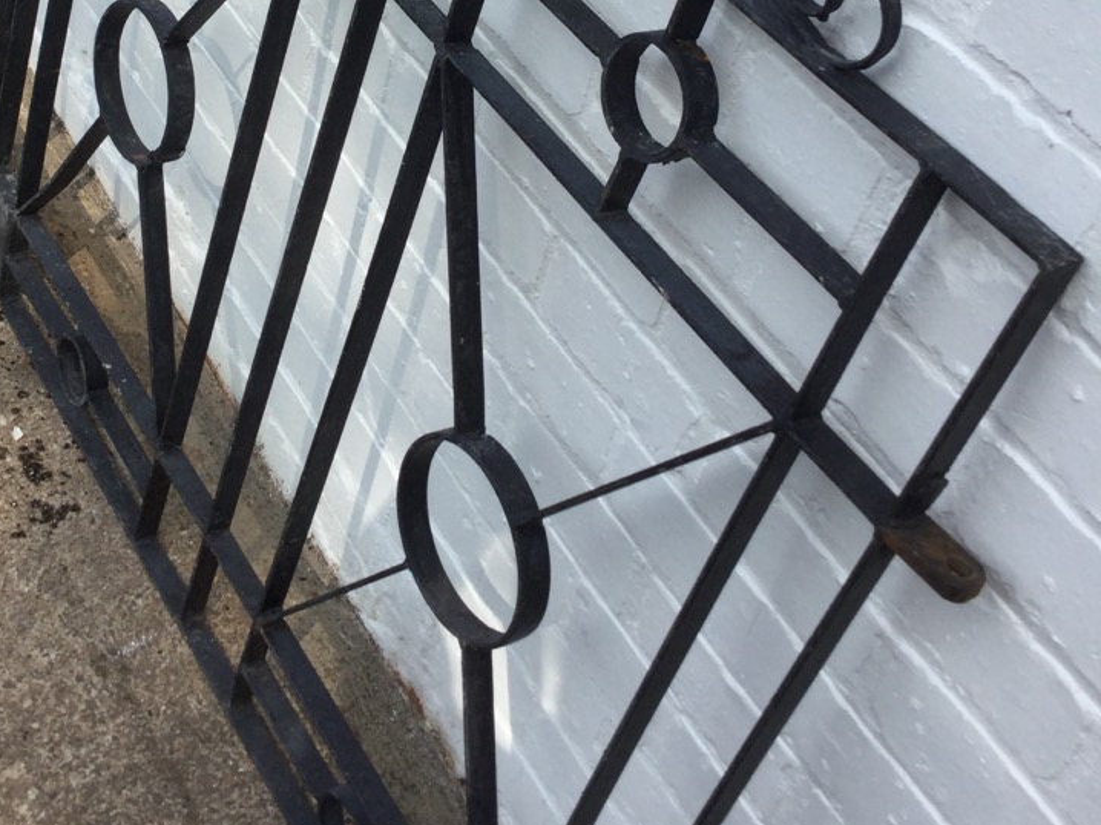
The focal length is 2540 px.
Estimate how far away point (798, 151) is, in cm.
162.0
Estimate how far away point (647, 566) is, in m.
1.852
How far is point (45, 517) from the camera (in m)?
2.329
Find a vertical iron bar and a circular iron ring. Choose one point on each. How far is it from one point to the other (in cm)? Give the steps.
Vertical iron bar: pixel (482, 808), depth: about 186.5 cm
Circular iron ring: pixel (519, 531), depth: about 173.2 cm
Difference in the image plane: about 22.5 cm
Depth difference = 186.5 - 173.2 = 13.3 cm
Total distance = sqrt(difference in the image plane^2 + depth difference^2) = sqrt(22.5^2 + 13.3^2) = 26.1 cm
